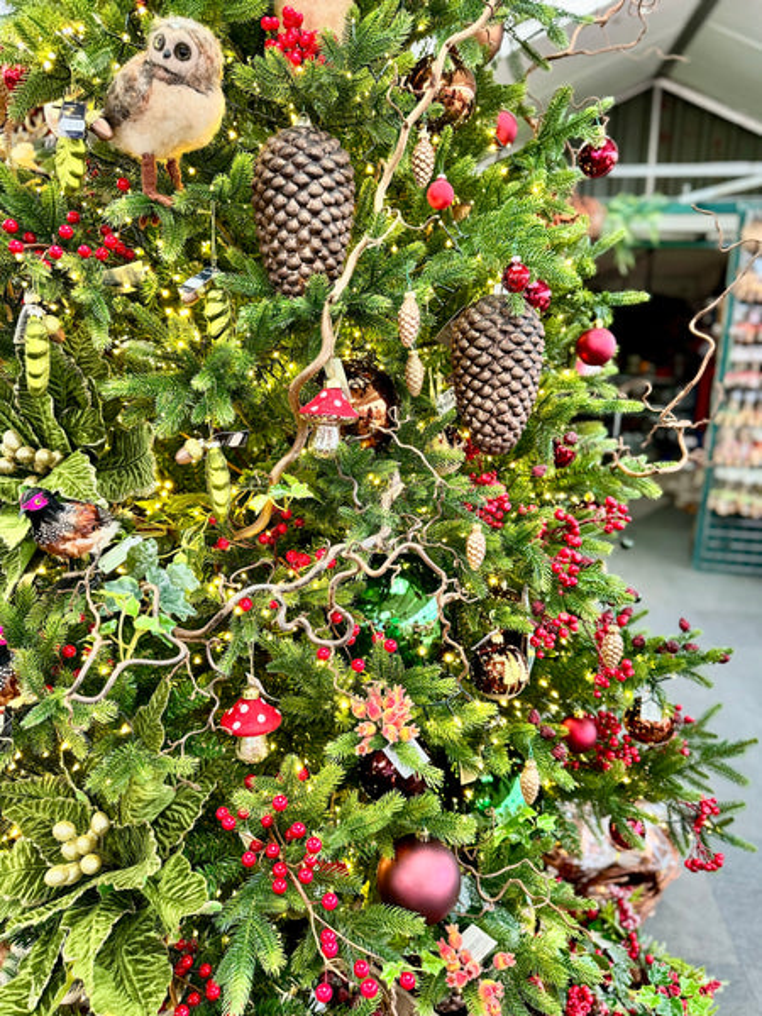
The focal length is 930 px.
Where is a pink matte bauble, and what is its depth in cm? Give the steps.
Position in the image: (420, 879)
Edges: (383, 857), (456, 900)
Span in pixels = √((456 - 383)² + (900 - 857)²) = 85 px
Physical span ≈ 10.6 cm
Depth = focal length × physical span / span in pixels = 930 × 10.6 / 85 = 116.0 cm
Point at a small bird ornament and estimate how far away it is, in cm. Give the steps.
Position in the image: (166, 100)
Edges: (143, 190), (193, 21)
Span in pixels = √((193 - 143)² + (190 - 21)²) = 176 px
Physical span ≈ 19.4 cm
Depth = focal length × physical span / span in pixels = 930 × 19.4 / 176 = 102.5 cm
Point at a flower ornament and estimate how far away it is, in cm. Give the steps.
Position in the image: (383, 717)
Edges: (359, 754), (402, 686)
Span in pixels = √((402 - 359)² + (754 - 686)²) = 80 px
Physical span ≈ 9.6 cm
Depth = focal length × physical span / span in pixels = 930 × 9.6 / 80 = 111.6 cm
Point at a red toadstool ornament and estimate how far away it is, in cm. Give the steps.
Position in the image: (329, 419)
Edges: (322, 458), (334, 383)
Span in pixels = √((334 - 322)² + (458 - 383)²) = 76 px
Physical span ≈ 8.5 cm
Depth = focal length × physical span / span in pixels = 930 × 8.5 / 76 = 104.0 cm
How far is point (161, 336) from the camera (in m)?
1.185
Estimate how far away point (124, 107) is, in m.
1.025
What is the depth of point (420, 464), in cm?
135.6
